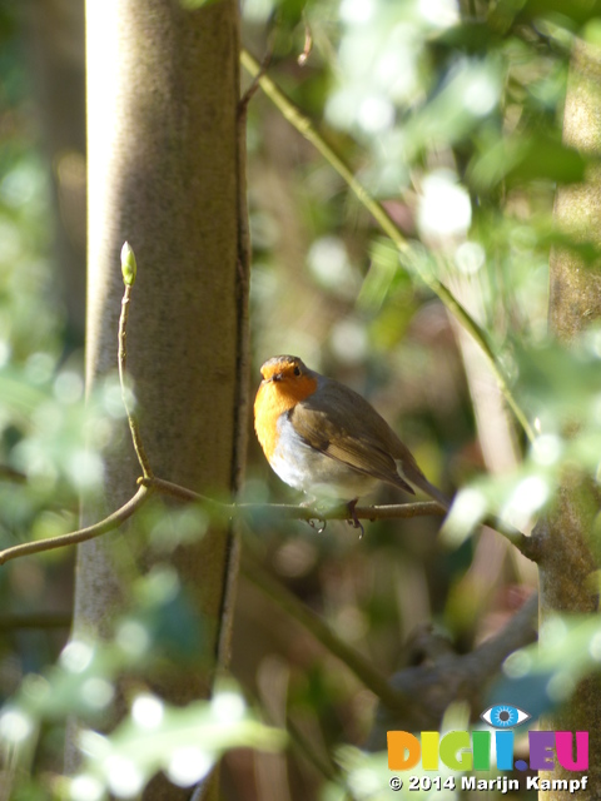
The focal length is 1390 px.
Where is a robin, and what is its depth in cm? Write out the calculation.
Pixel: (329, 436)
Edge pixels: (259, 388), (447, 508)
Size in pixels = √((447 − 259)² + (508 − 388)²) = 223 px
True size ≈ 12.0 cm
Depth = focal length × true size ÷ size in pixels = 1390 × 12.0 ÷ 223 = 74.8 cm
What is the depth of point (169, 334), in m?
0.586
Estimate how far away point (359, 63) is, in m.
0.433
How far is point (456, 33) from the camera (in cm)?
43.2
